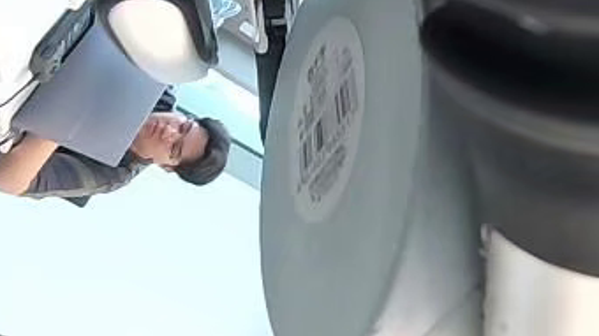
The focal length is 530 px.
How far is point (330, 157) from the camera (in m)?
0.116
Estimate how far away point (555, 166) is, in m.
0.063
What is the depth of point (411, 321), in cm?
8.6
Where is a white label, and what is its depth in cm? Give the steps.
Position in the image: (333, 74)
Edges: (315, 221), (338, 18)
Size in pixels = √((338 - 315)² + (221 - 18)²) = 204 px
Physical size ≈ 4.5 cm
Depth = focal length × physical size / size in pixels = 530 × 4.5 / 204 = 11.7 cm
